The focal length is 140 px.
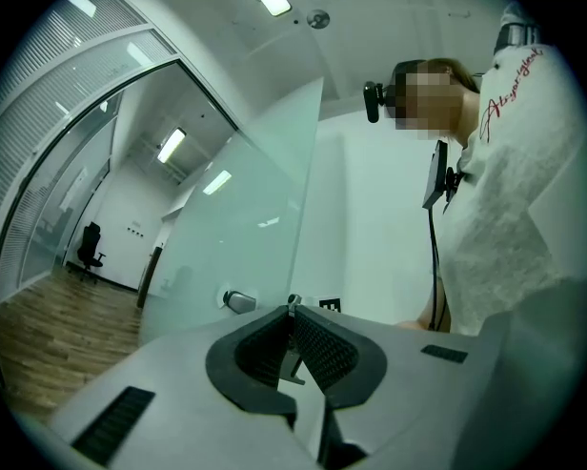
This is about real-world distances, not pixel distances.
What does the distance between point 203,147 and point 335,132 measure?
10.326 ft

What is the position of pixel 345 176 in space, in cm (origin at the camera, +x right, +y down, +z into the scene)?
(27.6, -31.0, 71.4)

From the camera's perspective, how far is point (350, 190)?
66.5cm

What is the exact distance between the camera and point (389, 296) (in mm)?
411

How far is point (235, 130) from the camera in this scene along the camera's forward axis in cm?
111.1

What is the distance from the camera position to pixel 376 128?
792 mm

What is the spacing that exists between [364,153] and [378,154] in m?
0.083

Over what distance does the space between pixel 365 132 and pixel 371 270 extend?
93.6cm

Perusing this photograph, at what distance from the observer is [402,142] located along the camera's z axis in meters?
0.655

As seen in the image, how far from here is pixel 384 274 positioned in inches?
17.74

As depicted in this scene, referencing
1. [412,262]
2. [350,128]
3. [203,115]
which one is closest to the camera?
[412,262]

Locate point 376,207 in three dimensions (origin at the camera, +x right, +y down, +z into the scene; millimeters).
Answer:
(360, -120, 570)

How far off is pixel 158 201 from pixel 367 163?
4546 mm

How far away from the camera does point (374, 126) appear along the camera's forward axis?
81.2 cm

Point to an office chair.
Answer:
(88,247)

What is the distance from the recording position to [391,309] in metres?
0.392

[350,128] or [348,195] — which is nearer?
[348,195]

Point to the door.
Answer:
[244, 214]

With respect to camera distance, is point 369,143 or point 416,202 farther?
point 369,143
